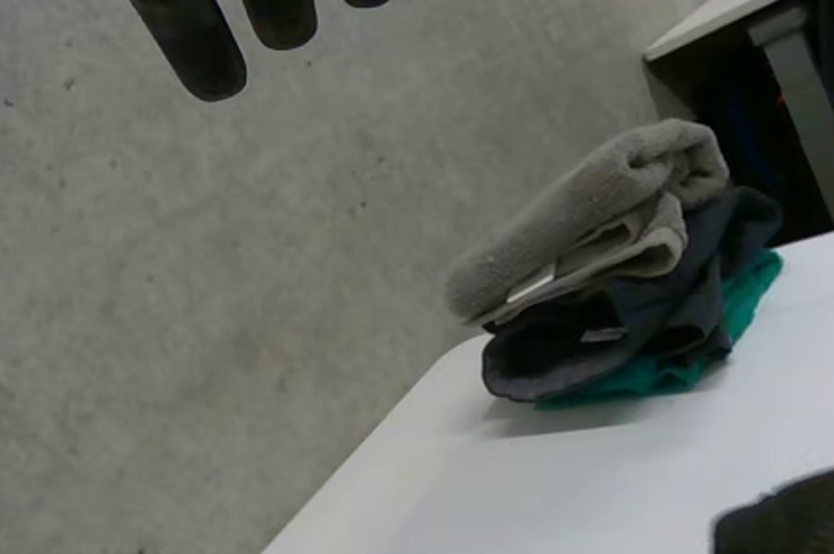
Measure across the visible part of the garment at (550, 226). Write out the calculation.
True span ~ 23.7 cm
Endpoints: (446, 281), (714, 141)
Apparent span = sqrt((714 - 446)**2 + (281 - 141)**2) = 302 px
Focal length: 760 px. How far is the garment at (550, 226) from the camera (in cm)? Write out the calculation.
Distance from the camera = focal length * true span / apparent span = 760 * 23.7 / 302 = 59.6 cm
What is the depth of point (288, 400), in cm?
76.5
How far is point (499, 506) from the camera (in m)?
0.552
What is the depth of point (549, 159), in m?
1.282
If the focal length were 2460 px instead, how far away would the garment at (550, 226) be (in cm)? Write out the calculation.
Distance from the camera = focal length * true span / apparent span = 2460 * 23.7 / 302 = 193.1 cm
